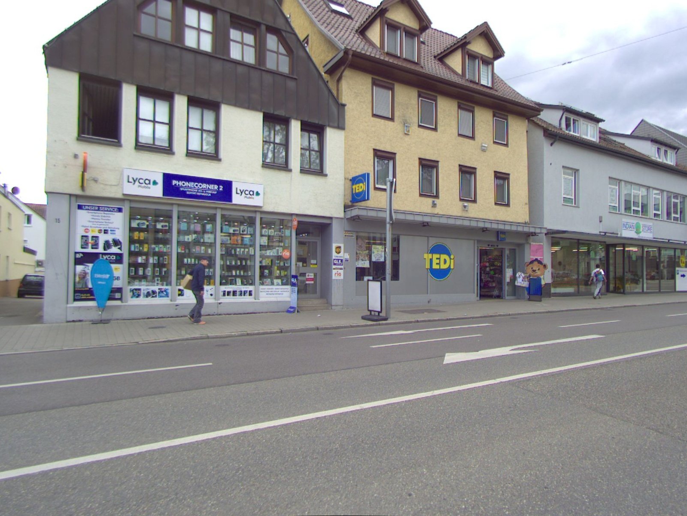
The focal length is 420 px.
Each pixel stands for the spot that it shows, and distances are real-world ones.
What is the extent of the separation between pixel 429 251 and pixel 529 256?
21.2ft

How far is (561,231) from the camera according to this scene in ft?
68.4

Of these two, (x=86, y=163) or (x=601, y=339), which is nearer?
(x=601, y=339)

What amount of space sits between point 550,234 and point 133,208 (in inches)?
772

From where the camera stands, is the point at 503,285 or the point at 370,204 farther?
the point at 503,285

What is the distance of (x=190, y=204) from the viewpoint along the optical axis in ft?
41.5

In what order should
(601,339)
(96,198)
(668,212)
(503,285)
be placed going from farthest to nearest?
(668,212)
(503,285)
(96,198)
(601,339)

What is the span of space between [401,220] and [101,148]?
33.6 feet

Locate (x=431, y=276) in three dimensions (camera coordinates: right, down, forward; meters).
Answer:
(3.61, 0.73, 17.32)

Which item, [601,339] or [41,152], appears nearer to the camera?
[601,339]

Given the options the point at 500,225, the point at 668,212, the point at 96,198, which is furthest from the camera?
the point at 668,212

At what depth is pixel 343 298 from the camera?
49.8 feet

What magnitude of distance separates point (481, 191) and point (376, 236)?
5.32 meters

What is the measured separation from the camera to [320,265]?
612 inches

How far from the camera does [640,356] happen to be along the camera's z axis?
6823 mm

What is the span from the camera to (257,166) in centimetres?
1359

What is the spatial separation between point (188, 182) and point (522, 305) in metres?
12.5

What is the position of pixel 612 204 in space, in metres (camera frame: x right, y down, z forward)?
(15.99, -3.09, 25.09)

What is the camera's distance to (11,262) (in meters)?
31.0

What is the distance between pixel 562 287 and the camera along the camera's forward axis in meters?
22.6

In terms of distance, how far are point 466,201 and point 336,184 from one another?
6585 millimetres

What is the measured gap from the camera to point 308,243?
55.0 feet

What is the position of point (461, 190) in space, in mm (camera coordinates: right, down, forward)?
(5212, -2853, 18674)
